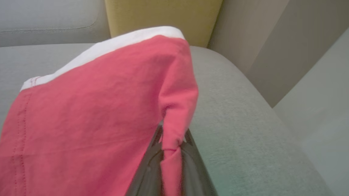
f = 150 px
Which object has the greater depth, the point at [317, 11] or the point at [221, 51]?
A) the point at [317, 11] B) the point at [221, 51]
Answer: B
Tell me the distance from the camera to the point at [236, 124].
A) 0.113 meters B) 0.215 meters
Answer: B
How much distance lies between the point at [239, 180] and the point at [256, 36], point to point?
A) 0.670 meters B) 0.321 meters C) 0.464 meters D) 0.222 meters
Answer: B
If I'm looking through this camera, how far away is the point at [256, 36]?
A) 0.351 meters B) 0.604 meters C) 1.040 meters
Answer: A
